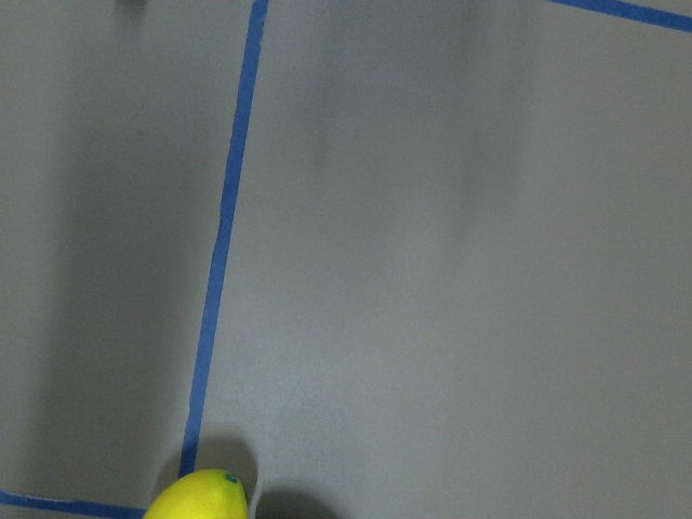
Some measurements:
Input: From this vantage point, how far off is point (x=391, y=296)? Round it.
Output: 34 centimetres
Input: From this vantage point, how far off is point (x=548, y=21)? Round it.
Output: 33 centimetres
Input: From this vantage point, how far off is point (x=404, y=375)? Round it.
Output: 35 centimetres
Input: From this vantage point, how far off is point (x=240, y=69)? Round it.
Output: 32 centimetres
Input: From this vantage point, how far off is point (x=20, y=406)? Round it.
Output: 33 centimetres
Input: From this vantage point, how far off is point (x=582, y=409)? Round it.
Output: 36 centimetres
